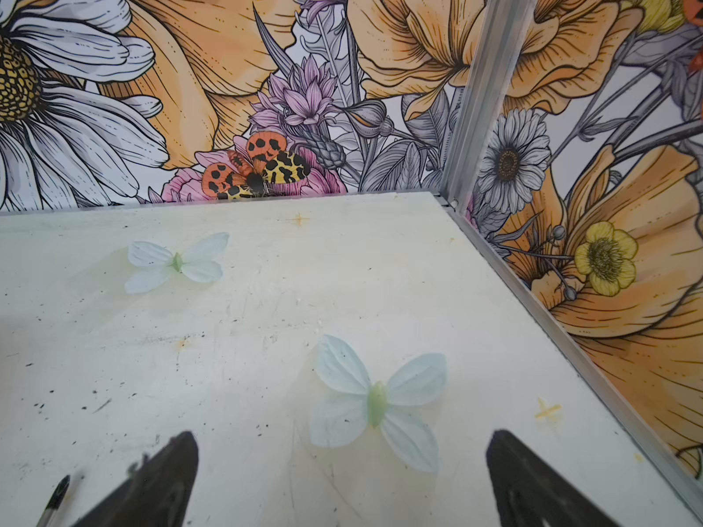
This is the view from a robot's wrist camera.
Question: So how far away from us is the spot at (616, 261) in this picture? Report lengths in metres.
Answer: 0.279 metres

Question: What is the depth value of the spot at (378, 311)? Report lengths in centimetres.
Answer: 27.3 centimetres

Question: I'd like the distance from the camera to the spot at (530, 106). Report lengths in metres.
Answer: 0.359 metres

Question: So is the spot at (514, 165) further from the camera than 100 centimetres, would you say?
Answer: No

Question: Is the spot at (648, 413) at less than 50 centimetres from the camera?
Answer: Yes

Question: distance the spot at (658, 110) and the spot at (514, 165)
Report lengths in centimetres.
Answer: 14.9 centimetres

